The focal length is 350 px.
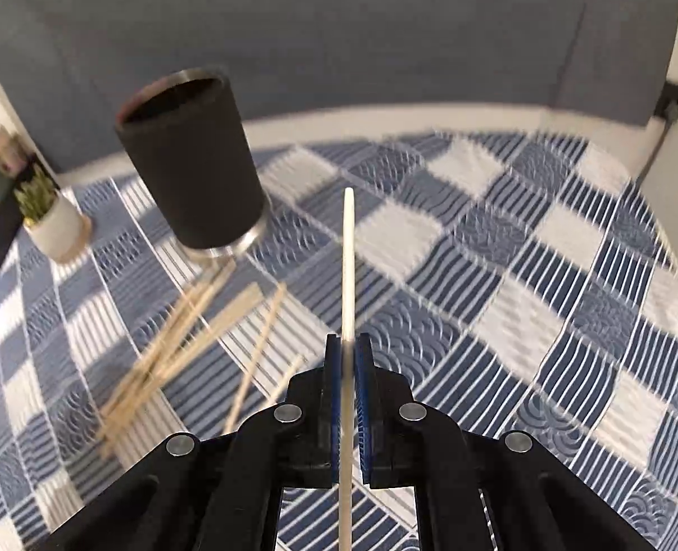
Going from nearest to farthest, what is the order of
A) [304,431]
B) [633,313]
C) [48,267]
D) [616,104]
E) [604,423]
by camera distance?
[304,431] → [604,423] → [633,313] → [48,267] → [616,104]

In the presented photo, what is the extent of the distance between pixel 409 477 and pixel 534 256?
0.995 ft

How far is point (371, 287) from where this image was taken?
0.305 metres

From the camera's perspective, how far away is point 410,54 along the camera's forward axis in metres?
0.378

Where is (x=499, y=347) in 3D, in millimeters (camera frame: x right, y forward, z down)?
(132, 260, 61)

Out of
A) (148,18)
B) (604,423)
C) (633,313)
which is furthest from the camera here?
(148,18)

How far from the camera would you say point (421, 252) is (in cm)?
32.0

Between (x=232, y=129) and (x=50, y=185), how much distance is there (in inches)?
11.26

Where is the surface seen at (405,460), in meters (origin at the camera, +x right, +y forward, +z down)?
(0.015, 0.069, 0.042)

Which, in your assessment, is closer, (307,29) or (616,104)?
(307,29)

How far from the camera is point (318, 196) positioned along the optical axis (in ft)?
1.222

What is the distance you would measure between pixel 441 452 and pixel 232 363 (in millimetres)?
241

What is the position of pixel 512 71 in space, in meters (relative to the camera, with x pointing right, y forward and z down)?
(0.247, 0.383, -0.286)

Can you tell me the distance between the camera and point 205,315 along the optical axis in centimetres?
30.2

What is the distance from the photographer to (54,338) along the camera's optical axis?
0.296 meters

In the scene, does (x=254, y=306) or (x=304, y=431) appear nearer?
(x=304, y=431)

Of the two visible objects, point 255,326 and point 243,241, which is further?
point 243,241

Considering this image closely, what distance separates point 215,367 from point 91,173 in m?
0.509

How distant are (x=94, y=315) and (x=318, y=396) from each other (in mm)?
344

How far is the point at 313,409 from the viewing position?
85 millimetres

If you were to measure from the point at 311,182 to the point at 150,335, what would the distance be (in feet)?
0.788

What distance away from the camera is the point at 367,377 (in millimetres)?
97

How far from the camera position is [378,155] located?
402mm
